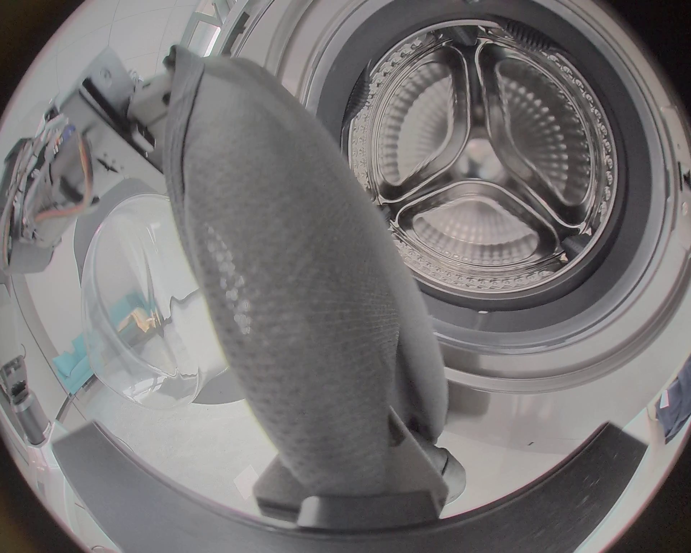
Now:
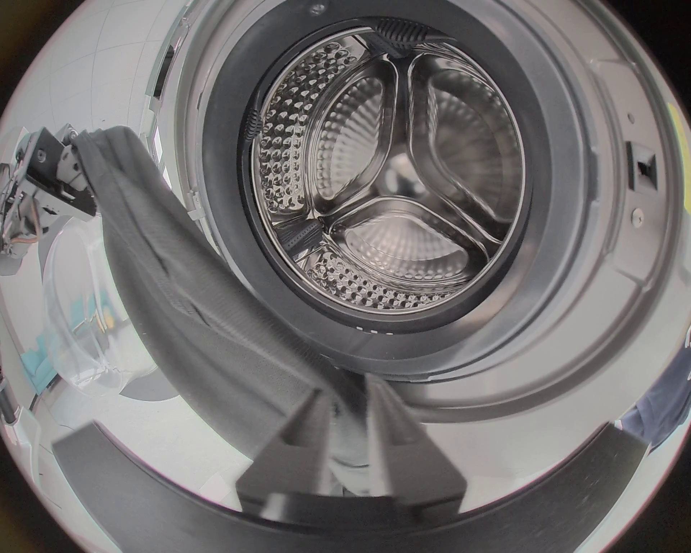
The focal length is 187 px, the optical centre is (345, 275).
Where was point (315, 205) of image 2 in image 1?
[381, 191]
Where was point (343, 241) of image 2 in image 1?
[411, 228]
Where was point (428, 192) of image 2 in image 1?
[505, 176]
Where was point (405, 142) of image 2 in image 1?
[481, 125]
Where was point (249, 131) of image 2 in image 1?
[357, 102]
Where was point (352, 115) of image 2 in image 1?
[416, 102]
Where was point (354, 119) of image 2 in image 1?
[419, 106]
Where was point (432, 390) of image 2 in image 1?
[559, 355]
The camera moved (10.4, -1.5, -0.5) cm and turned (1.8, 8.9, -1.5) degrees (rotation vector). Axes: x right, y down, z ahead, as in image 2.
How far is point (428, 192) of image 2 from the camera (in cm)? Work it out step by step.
Same point in image 1: (505, 176)
Lens distortion: too large to triangulate
Estimated depth ≈ 31.1 cm
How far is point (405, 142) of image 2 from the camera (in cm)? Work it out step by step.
Same point in image 1: (481, 125)
Lens distortion: too large to triangulate
Estimated depth ≈ 28.7 cm
